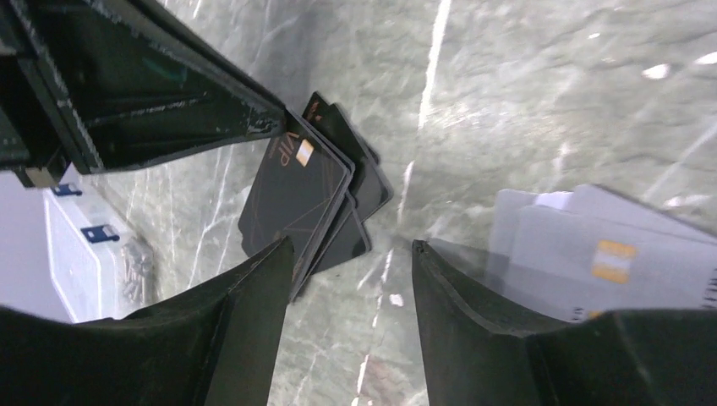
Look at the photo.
1. Depth reading at point (x=62, y=162)? Tell me briefly.
The camera is 0.140 m from point (x=62, y=162).
2. Depth reading at point (x=173, y=319)? Tell me briefly.
The camera is 0.068 m from point (x=173, y=319).
3. Depth reading at point (x=499, y=36)? Tell me briefly.
The camera is 0.123 m from point (x=499, y=36).
4. Depth reading at point (x=658, y=188)? Tell me briefly.
The camera is 0.101 m from point (x=658, y=188).
5. Depth reading at point (x=94, y=167)? Tell me briefly.
The camera is 0.149 m from point (x=94, y=167).
